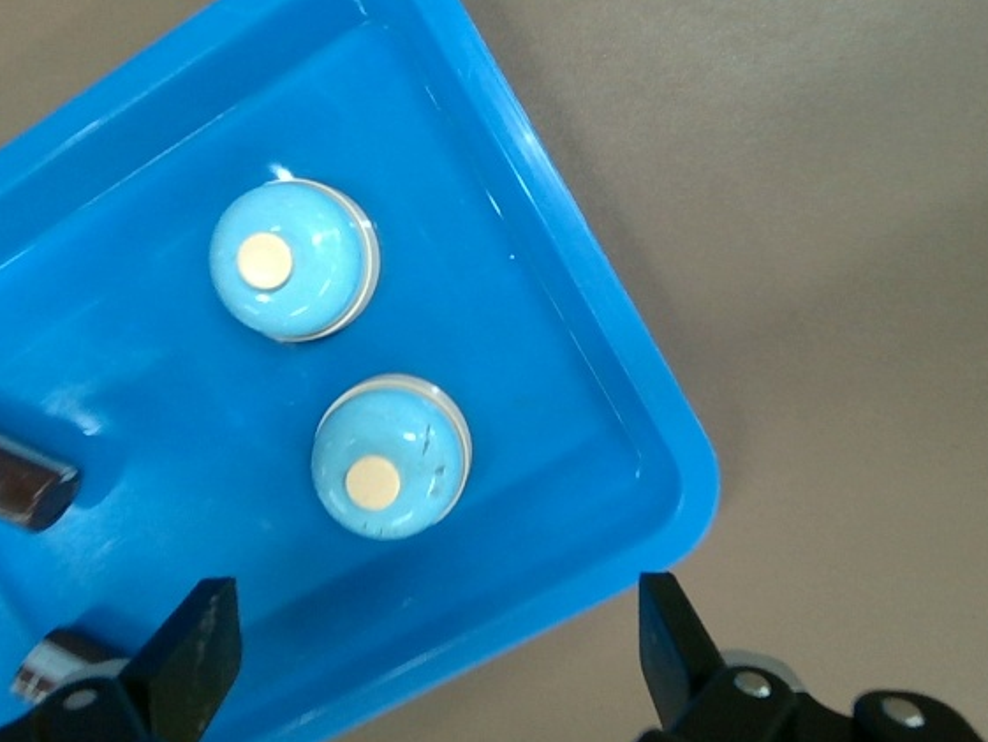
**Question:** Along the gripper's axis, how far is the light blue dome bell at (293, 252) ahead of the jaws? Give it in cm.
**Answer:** 9.0 centimeters.

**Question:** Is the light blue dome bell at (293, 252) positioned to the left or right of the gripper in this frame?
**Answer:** From what I can see, left.

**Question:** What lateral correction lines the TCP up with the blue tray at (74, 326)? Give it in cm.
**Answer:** Approximately 16.4 centimeters left.

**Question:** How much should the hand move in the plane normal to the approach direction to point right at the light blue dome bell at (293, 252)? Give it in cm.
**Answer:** You'd move 5.6 centimeters left and 8.1 centimeters up.

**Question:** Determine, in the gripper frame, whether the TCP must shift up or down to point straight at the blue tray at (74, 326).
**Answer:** Move up.

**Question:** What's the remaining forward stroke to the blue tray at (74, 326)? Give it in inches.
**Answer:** The blue tray at (74, 326): 5.4 inches.

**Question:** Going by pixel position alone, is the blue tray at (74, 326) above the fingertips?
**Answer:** Yes.

